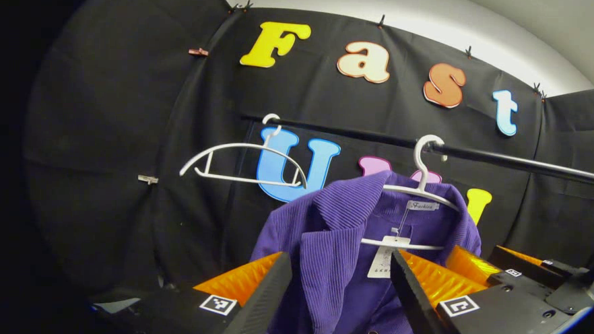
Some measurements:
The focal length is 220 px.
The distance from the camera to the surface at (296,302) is 0.269 metres.
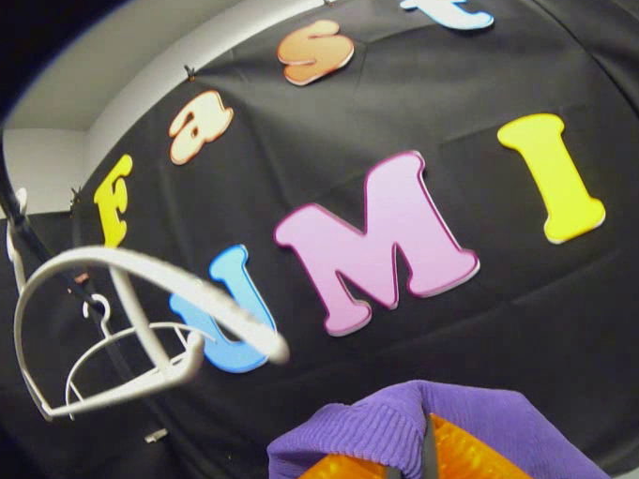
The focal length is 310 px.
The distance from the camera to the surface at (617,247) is 0.367 metres.
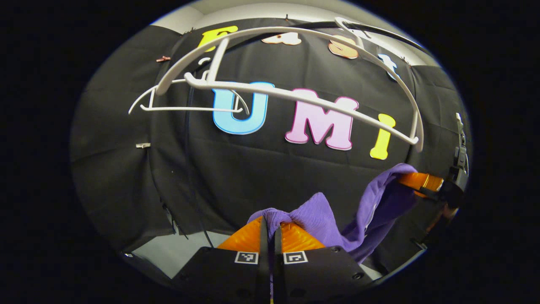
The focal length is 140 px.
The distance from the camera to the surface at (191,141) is 0.688 metres.
